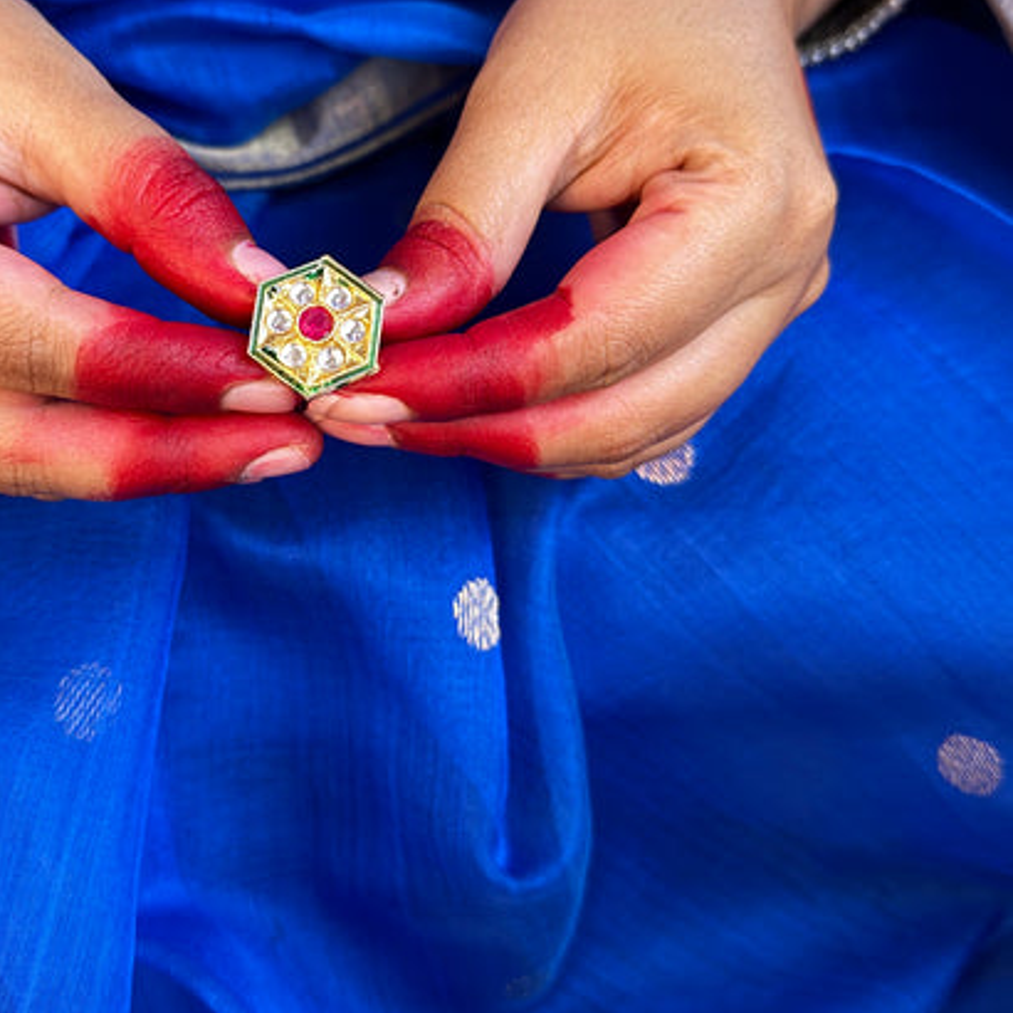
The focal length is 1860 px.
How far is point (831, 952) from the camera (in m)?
0.366
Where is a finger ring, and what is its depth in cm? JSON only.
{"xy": [317, 327], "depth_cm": 31.9}
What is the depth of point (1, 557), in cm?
38.8
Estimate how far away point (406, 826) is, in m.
0.365
